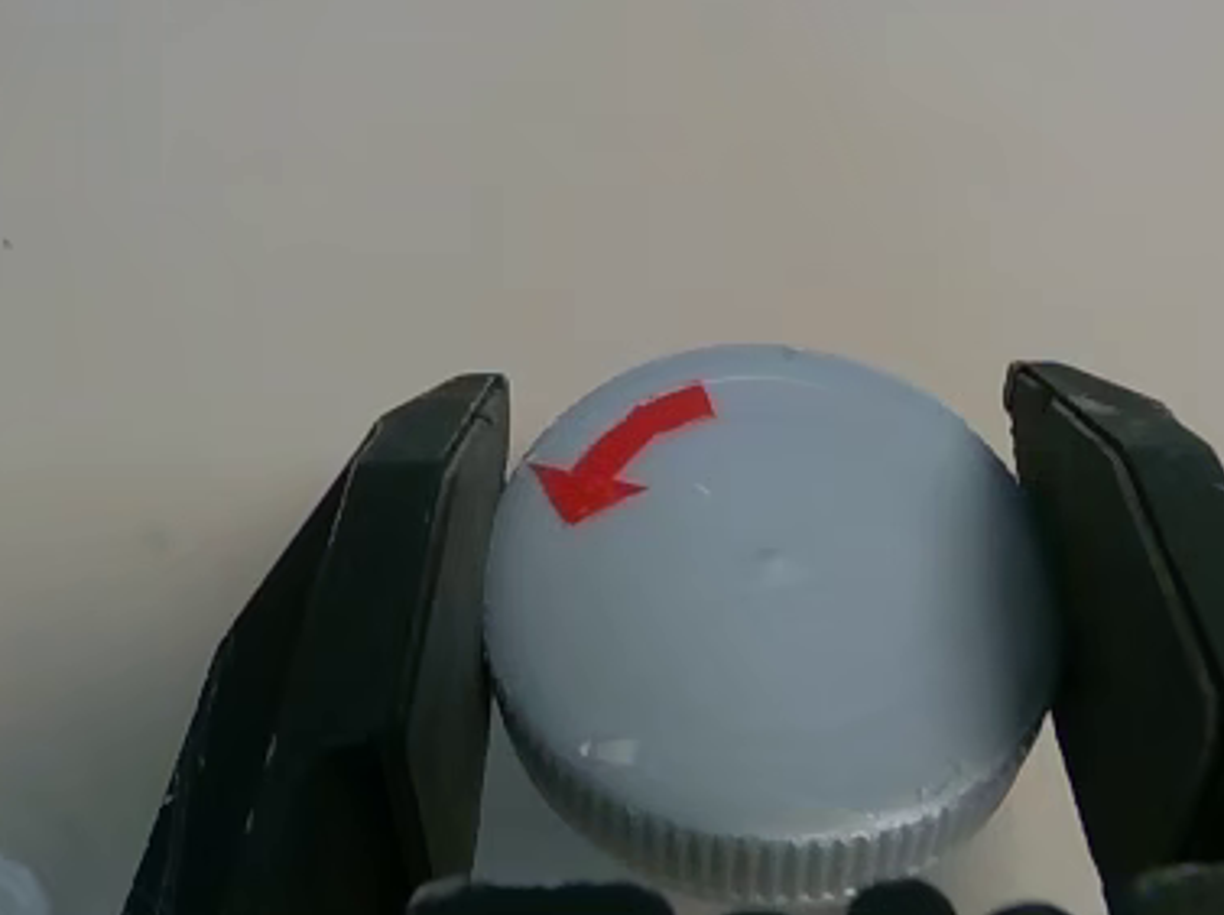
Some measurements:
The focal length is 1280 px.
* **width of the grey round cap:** 2 inches
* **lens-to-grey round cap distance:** 4 inches
